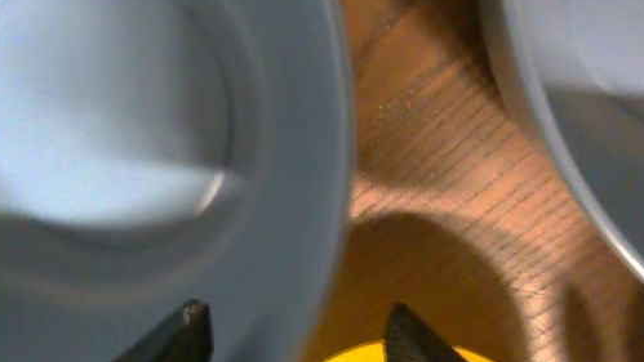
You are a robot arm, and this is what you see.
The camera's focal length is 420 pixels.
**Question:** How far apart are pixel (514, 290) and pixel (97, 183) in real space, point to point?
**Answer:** about 14.2 centimeters

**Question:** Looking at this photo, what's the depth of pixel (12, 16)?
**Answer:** about 12.7 centimeters

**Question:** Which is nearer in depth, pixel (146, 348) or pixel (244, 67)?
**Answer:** pixel (146, 348)

